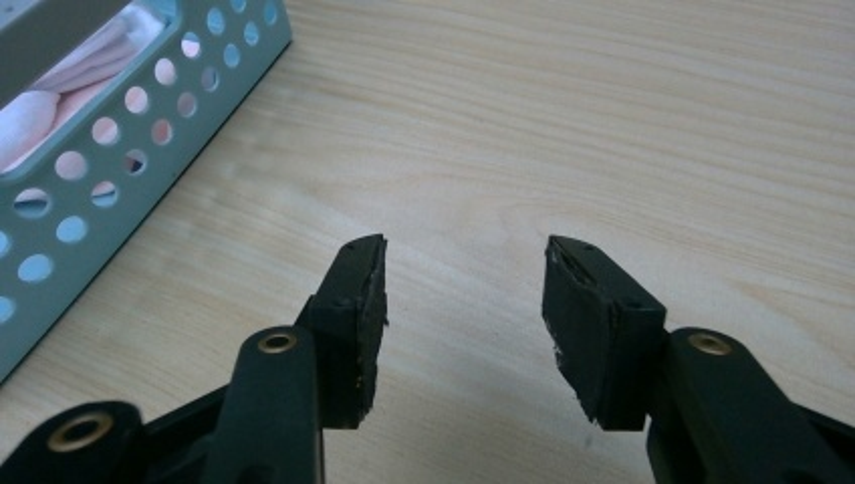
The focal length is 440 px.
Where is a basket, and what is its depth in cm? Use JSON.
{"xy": [73, 214], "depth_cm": 14.1}
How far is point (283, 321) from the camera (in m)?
0.15
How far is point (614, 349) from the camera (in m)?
0.07
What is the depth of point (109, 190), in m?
0.15
